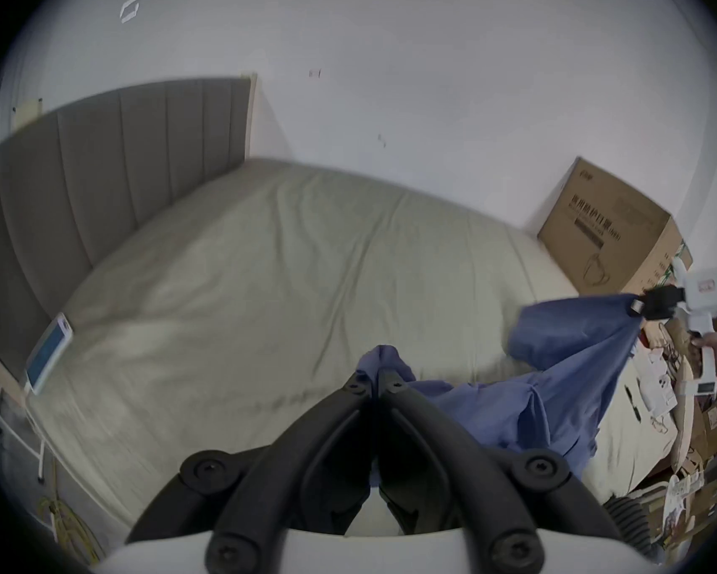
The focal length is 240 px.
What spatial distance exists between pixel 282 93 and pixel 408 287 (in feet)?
3.091

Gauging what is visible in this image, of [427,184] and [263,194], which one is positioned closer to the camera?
[263,194]

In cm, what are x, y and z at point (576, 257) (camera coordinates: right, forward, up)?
(93.8, 73.4, 11.4)

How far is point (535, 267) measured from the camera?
71.4cm

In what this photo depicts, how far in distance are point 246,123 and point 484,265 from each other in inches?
41.67

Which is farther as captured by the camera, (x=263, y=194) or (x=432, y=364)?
(x=263, y=194)

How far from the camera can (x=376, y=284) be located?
1.518 feet

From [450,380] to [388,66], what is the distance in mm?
1031

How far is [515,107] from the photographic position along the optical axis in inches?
25.71

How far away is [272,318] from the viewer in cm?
35.6

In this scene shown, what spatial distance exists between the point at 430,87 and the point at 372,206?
56.3cm

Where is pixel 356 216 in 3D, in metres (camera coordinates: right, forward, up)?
(-0.006, 0.653, 0.198)

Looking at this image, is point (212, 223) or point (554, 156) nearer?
point (212, 223)

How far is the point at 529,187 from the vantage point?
0.876 meters

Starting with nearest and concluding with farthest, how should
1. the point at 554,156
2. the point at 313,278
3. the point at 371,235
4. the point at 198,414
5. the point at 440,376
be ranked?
the point at 198,414, the point at 440,376, the point at 313,278, the point at 371,235, the point at 554,156

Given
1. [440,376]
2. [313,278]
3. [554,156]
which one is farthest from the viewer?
[554,156]

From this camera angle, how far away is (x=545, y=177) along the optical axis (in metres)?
0.821

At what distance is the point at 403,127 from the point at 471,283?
0.698 m

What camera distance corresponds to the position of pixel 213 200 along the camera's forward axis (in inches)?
22.83

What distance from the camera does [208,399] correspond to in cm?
24.4

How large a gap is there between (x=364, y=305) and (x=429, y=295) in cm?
14.4

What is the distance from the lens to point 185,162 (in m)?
0.530

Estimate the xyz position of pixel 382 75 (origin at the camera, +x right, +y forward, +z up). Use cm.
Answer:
(7.9, 67.0, 80.7)
